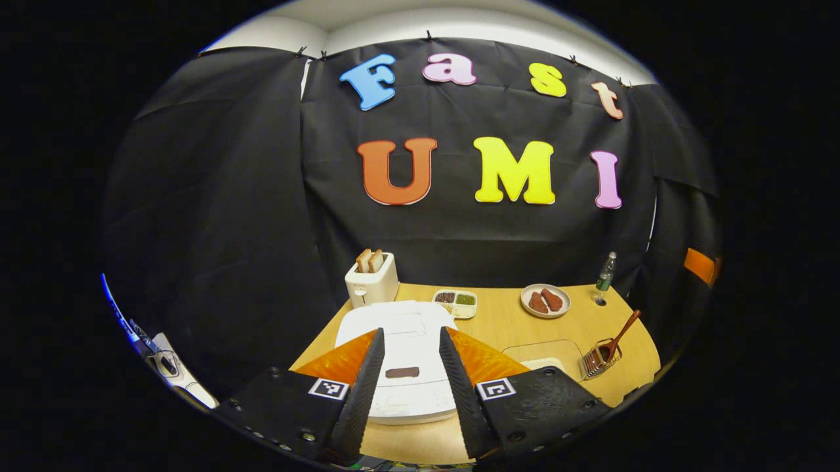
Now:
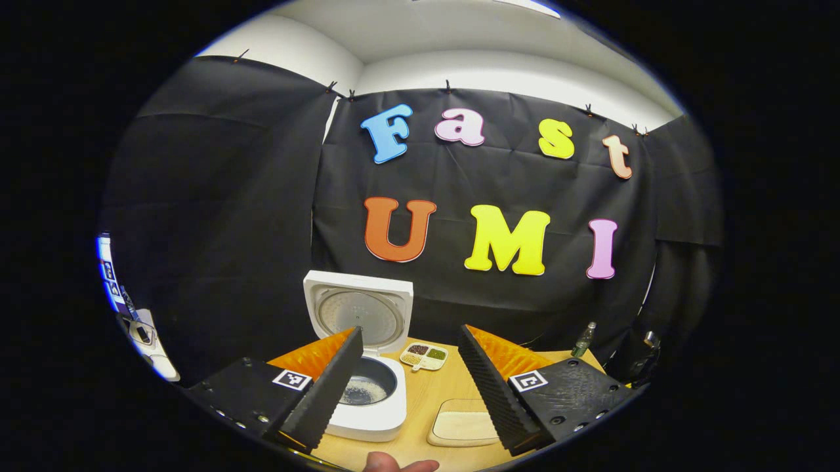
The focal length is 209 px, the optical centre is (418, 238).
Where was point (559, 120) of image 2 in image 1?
[547, 64]
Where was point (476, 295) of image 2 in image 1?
[491, 229]
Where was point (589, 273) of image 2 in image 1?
[598, 201]
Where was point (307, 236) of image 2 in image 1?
[300, 196]
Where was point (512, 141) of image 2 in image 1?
[504, 80]
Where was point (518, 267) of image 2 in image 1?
[530, 196]
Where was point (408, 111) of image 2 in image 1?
[390, 59]
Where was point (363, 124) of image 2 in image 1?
[343, 77]
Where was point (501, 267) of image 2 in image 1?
[513, 197]
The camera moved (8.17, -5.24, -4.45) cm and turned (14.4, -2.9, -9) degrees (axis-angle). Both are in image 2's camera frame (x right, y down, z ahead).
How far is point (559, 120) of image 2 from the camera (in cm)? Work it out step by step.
Same point in image 1: (547, 64)
Lens distortion: too large to triangulate
Estimated depth ≈ 64.1 cm
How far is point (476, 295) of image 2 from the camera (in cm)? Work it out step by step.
Same point in image 1: (491, 229)
Lens distortion: too large to triangulate
Estimated depth ≈ 79.2 cm
